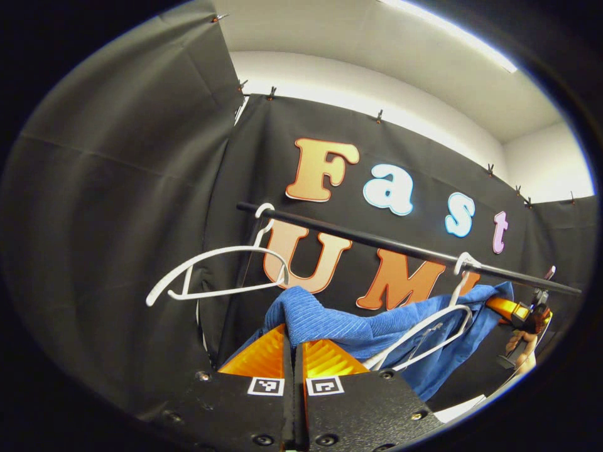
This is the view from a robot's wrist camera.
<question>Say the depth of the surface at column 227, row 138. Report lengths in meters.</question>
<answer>0.801 meters</answer>
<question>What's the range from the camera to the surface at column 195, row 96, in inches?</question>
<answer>19.0 inches</answer>
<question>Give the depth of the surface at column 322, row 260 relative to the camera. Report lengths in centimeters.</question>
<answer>73.6 centimeters</answer>
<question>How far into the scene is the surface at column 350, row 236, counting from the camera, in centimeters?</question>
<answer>29.5 centimeters</answer>
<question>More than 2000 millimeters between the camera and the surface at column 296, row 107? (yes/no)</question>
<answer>No</answer>
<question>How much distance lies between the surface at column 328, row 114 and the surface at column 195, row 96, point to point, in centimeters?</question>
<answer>62.0 centimeters</answer>
